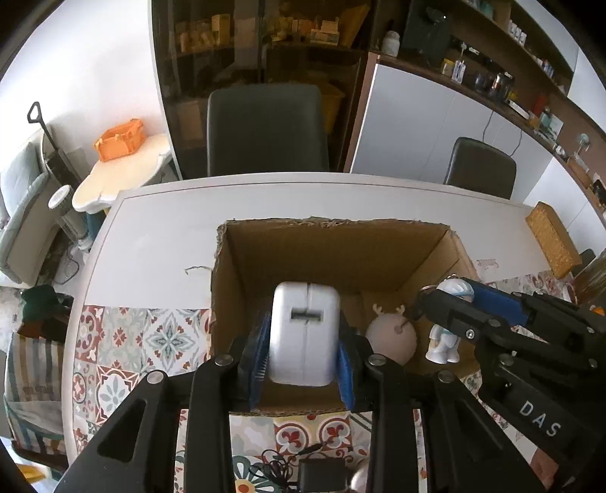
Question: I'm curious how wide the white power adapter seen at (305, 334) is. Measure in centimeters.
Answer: Around 2.7 centimeters, I'd say.

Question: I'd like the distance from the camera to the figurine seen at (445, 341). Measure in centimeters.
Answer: I'd say 10.9 centimeters.

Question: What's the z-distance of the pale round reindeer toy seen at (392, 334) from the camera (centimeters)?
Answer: Somewhere near 24.8 centimeters.

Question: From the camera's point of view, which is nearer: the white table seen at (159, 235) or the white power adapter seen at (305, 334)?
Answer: The white power adapter is closer.

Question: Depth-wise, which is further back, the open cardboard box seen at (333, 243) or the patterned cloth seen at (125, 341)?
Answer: the patterned cloth

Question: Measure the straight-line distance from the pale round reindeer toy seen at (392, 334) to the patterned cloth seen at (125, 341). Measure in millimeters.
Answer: roughly 366 millimeters

